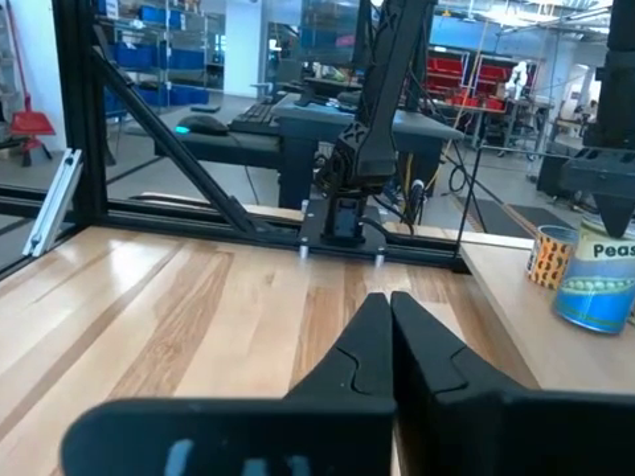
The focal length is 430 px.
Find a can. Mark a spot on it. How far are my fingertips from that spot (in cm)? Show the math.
Where the fingertips would meet: pixel (380, 313), depth: about 10.9 cm
Can: pixel (613, 259), depth: about 40.0 cm
Forward = object depth - fingertip depth = 40.0 - 10.9 = 29.1 cm
Right of the fingertips: about 24.8 cm
Down from the fingertips: about 0.0 cm
Straight-line distance = sqrt(forward^2 + right^2 + down^2) = sqrt(29.1^2 + 24.8^2 + 0.0^2) = 38.2 cm
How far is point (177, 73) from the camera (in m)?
4.152
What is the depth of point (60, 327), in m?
0.392
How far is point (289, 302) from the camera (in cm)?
48.6
